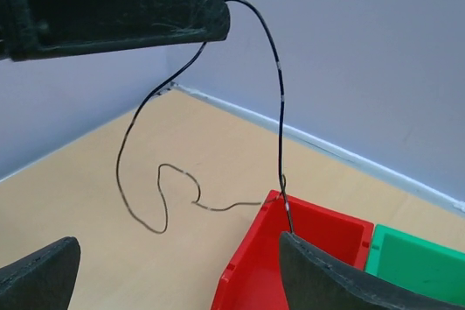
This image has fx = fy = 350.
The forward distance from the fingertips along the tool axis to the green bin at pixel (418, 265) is 10.0cm.
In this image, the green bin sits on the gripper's right.
